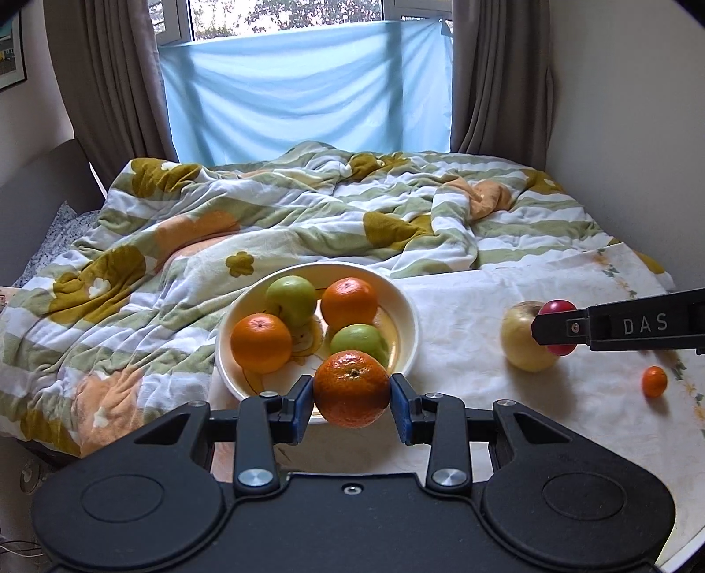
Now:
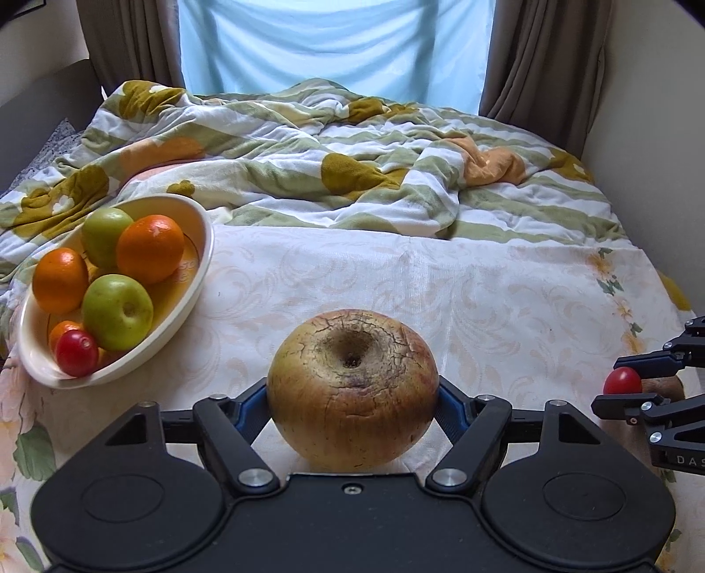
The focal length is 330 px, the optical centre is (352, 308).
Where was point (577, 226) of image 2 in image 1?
[563, 232]
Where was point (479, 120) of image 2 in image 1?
[458, 157]
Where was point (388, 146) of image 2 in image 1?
[399, 197]
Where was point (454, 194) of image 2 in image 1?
[469, 230]
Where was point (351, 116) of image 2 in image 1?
[354, 174]
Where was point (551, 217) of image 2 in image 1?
[541, 231]
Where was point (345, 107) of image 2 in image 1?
[347, 166]
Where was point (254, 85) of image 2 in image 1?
[243, 154]
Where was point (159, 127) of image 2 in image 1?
[186, 203]
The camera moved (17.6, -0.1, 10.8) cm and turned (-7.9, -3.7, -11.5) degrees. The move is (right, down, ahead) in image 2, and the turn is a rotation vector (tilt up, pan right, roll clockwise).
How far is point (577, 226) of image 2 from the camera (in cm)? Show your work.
Same point in image 1: (563, 232)
Lens distortion: too large to triangulate
Estimated depth ≈ 58.2 cm
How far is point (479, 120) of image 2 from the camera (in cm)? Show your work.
Same point in image 1: (458, 157)
Lens distortion: too large to triangulate
Estimated depth ≈ 91.0 cm
